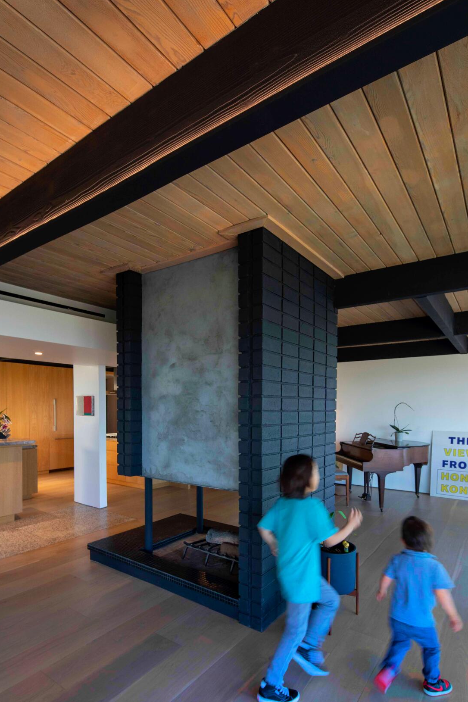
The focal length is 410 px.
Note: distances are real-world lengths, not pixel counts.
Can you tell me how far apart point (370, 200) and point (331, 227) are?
1.39 feet

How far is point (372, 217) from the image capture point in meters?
2.77

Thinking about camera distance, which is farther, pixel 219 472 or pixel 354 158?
pixel 219 472

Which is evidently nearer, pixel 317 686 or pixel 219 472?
pixel 317 686

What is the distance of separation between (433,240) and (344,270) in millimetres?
899

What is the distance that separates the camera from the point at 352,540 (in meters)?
4.69

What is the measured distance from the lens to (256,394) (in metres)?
2.88

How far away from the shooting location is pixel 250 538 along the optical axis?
2841mm

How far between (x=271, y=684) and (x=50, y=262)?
11.5ft

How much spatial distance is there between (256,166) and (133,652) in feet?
9.78

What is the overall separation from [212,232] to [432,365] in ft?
19.8

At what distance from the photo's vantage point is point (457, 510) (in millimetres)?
6139

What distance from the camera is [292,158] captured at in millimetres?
2105

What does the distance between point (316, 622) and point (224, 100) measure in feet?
8.21

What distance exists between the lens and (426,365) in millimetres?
7590

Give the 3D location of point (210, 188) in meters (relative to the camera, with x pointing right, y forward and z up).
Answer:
(-0.14, 2.40, 0.96)

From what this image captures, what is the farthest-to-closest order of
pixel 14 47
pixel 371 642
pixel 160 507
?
pixel 160 507 > pixel 371 642 > pixel 14 47

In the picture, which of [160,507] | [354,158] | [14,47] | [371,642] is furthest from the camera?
[160,507]

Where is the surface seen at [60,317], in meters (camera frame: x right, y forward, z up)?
(-1.97, 4.59, 0.38)

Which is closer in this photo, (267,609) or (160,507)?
(267,609)

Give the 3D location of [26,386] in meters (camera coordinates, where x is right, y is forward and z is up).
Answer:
(-4.63, 9.05, -0.79)

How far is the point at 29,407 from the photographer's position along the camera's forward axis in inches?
358

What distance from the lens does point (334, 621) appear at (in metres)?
2.93
